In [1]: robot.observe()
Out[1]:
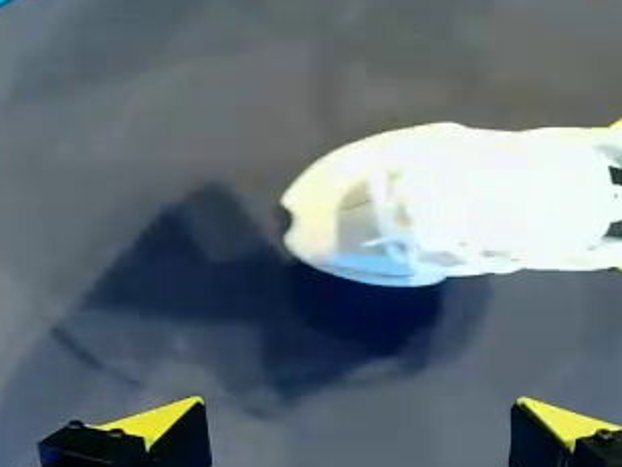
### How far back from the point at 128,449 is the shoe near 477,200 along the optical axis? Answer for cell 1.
~14.5 cm

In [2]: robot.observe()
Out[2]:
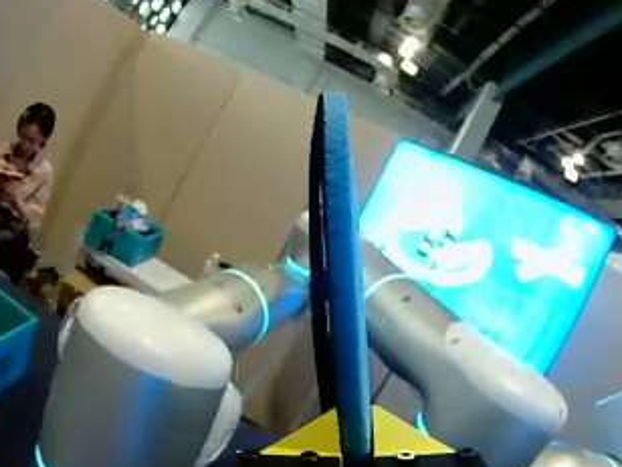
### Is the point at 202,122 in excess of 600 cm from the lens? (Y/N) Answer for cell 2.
N

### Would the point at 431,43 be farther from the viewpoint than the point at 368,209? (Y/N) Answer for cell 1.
Y

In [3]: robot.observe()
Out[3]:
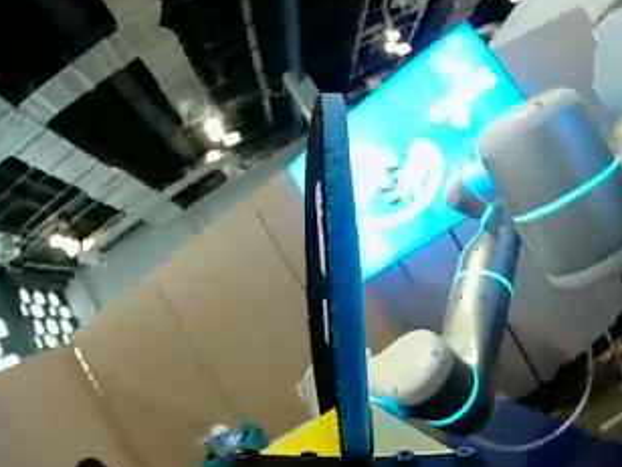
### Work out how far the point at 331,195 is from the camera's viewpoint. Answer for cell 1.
~25.5 cm

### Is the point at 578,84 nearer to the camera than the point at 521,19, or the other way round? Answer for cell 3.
The point at 578,84

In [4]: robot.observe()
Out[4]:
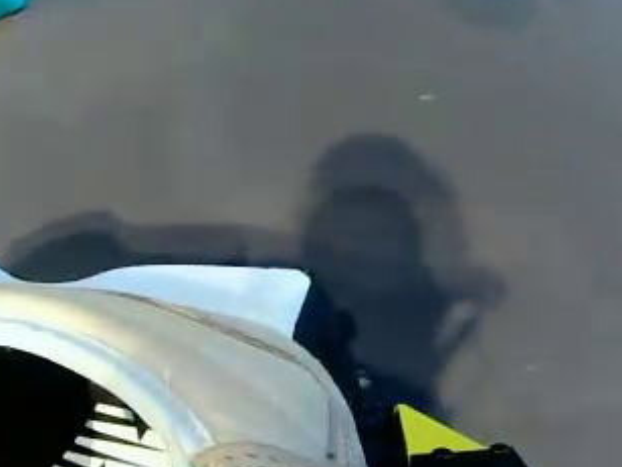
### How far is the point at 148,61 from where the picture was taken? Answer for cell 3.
~485.1 cm

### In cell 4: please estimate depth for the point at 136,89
~26.3 cm

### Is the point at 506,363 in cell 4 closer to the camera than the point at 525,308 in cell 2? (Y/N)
Y

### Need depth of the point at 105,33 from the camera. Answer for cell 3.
~410.6 cm

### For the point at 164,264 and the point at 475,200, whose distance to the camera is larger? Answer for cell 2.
The point at 164,264

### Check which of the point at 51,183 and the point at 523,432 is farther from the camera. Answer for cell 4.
The point at 51,183

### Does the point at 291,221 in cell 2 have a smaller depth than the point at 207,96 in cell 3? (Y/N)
Y

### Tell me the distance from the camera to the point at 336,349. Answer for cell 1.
~31.7 cm

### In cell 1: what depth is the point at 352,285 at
~31.5 cm

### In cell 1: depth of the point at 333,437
~31.9 cm

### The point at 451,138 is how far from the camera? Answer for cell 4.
~24.1 cm

